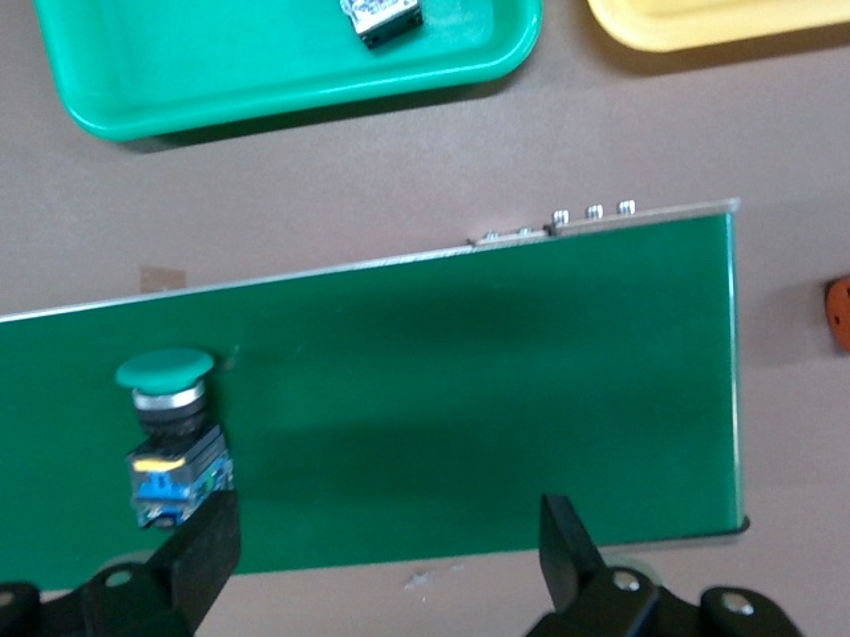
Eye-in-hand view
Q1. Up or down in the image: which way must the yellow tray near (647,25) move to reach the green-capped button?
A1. down

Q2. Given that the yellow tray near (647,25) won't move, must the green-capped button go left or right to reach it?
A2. right

